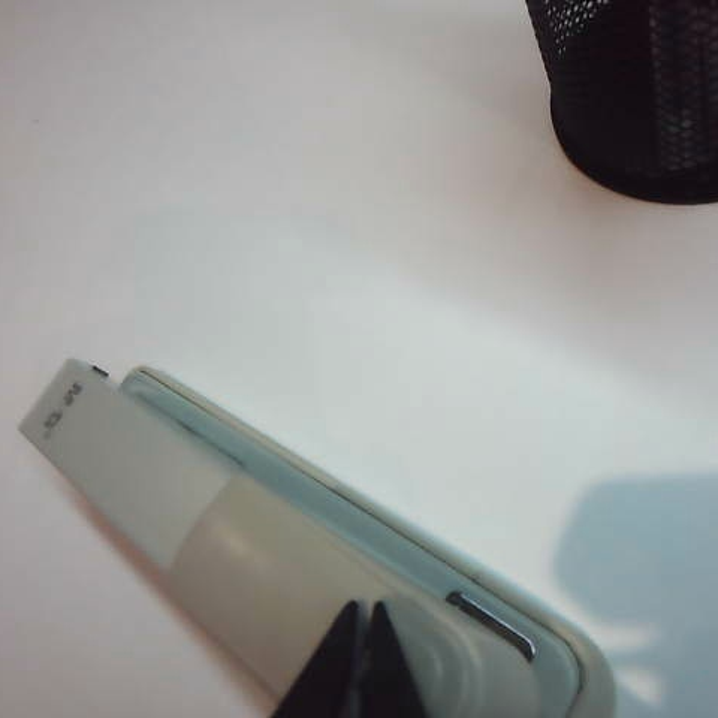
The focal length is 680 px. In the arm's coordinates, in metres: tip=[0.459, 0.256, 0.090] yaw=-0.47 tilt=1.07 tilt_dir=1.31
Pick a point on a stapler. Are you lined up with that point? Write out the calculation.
Stapler: pixel (304, 555)
Spot straight below the gripper: (400, 631)
Offset right in the picture ≈ -0.019 m
Offset up in the picture ≈ 0.013 m
Picture right, in the arm's axes = (cos(yaw), sin(yaw)) = (cos(-0.47), sin(-0.47)) = (0.892, -0.453)
Picture up, in the arm's axes = (-sin(yaw), cos(yaw)) = (0.453, 0.892)
Move = offset right * picture right + offset up * picture up = -0.019 * (0.892, -0.453) + 0.013 * (0.453, 0.892) = (-0.011, 0.020) m
Goal = tip + move = (0.459, 0.256) + (-0.011, 0.020) = (0.448, 0.276) m
Length of the move = sqrt((-0.011)^2 + 0.020^2) = 0.023 m
Lined up (within 0.02 m)? 0.023 >= 0.02, so no
